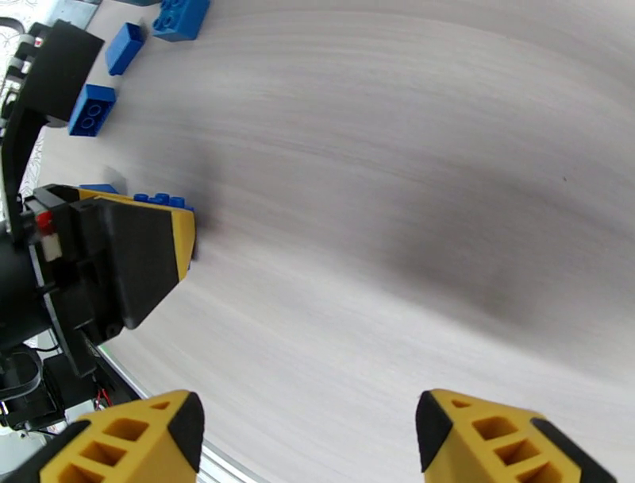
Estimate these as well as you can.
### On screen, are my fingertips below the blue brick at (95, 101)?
yes

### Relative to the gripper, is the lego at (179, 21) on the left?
yes

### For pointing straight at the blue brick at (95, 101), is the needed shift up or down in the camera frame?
up

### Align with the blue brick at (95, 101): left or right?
left

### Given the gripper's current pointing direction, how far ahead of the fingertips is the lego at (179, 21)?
6.0 in

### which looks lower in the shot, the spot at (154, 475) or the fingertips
the spot at (154, 475)

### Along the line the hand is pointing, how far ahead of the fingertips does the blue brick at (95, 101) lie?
7.5 in

